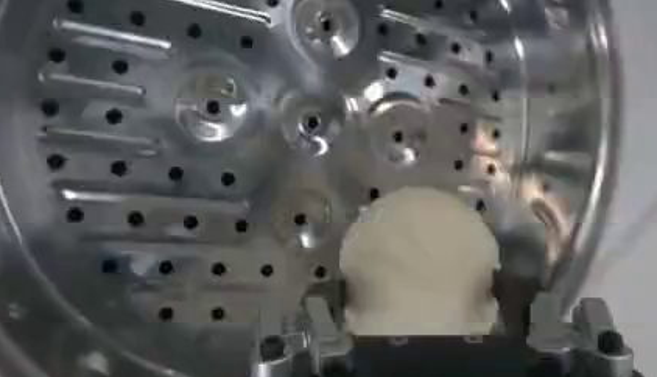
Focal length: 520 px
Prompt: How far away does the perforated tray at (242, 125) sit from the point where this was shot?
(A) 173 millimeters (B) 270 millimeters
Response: B

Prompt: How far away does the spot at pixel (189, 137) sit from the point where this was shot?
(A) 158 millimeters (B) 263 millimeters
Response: B

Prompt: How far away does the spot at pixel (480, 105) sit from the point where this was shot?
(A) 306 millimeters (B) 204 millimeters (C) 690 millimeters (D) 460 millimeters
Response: A

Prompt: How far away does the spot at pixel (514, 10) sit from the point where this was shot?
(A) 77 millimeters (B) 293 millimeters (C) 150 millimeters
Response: B

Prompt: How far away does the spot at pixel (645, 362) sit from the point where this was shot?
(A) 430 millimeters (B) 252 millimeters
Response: A

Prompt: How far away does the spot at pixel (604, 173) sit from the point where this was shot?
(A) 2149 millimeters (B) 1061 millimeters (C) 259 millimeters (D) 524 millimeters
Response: C

